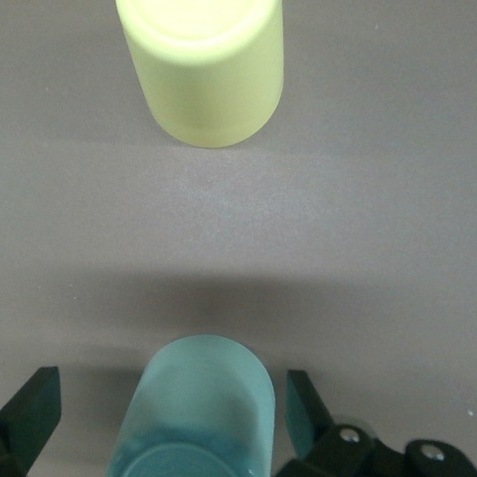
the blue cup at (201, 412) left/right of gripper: right
